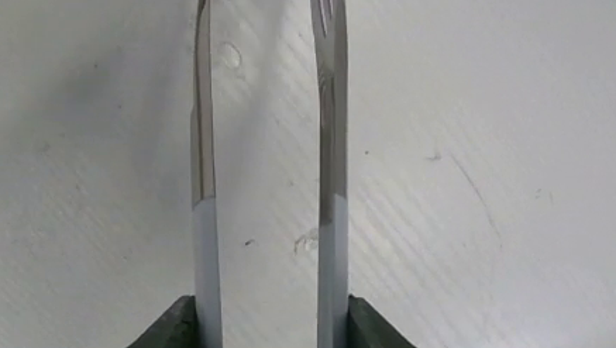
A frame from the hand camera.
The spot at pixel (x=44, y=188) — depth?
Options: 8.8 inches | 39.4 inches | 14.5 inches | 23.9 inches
8.8 inches

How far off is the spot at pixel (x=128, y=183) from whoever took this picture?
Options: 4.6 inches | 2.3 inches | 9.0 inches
9.0 inches

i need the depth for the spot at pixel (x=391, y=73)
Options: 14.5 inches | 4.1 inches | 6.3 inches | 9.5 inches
9.5 inches

